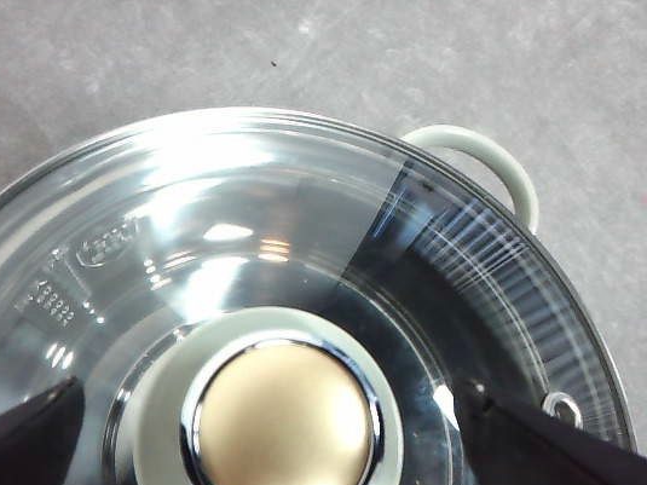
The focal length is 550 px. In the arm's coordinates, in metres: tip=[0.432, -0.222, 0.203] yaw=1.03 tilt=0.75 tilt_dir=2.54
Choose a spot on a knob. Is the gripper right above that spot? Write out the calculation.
Knob: at (278, 437)
Spot straight below the gripper: (268, 392)
Error right in the picture ~ 0.002 m
Error up in the picture ~ -0.011 m
Picture right, in the arm's axes = (cos(yaw), sin(yaw)) = (cos(1.03), sin(1.03)) = (0.515, 0.857)
Picture up, in the arm's axes = (-sin(yaw), cos(yaw)) = (-0.857, 0.515)
Move = error right * picture right + error up * picture up = 0.002 * (0.515, 0.857) + (-0.011) * (-0.857, 0.515) = (0.010, -0.004) m
New position = tip + move = (0.432, -0.222) + (0.010, -0.004) = (0.442, -0.226) m
Length of the move = sqrt(0.010**2 + (-0.004)**2) = 0.011 m
Lined up (within 0.02 m)? 0.011 < 0.02, so yes
